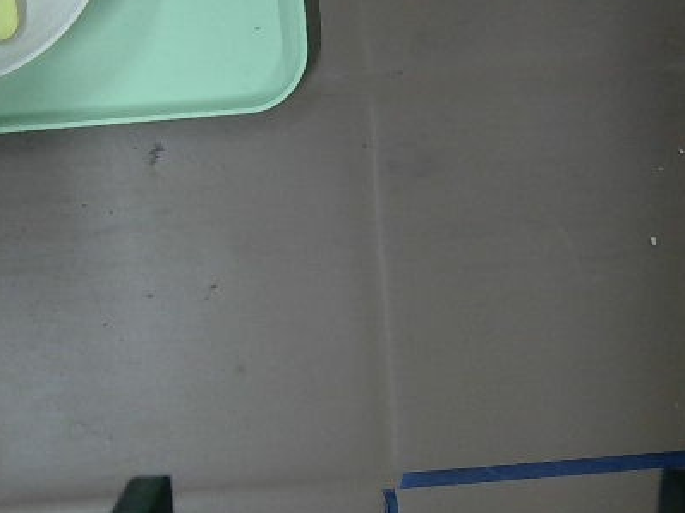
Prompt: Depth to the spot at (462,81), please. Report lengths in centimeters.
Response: Roughly 43.1 centimeters.

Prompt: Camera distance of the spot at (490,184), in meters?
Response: 0.444 meters or so.

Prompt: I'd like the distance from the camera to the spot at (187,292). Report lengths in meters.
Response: 0.457 meters.

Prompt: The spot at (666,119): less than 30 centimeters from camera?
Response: nope

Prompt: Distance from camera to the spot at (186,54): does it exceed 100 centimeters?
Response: nope

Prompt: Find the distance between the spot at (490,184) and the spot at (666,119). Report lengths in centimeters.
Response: Around 10.4 centimeters, point to point.

